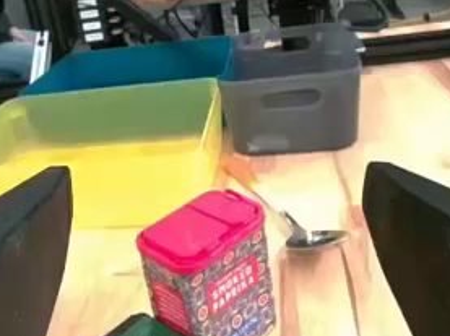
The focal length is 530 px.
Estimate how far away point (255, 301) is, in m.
0.301
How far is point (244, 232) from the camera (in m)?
0.283
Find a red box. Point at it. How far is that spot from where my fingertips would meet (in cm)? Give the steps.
Where the fingertips would meet: pixel (231, 194), depth ≈ 10.9 cm
Red box: pixel (202, 245), depth ≈ 27.2 cm
Forward = object depth − fingertip depth = 27.2 − 10.9 = 16.3 cm
Right of the fingertips ≈ 0.1 cm
Down from the fingertips ≈ 5.4 cm
Total distance = √(forward² + right² + down²) = √(16.3² + 0.1² + 5.4²) = 17.2 cm
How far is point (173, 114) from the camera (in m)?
0.590
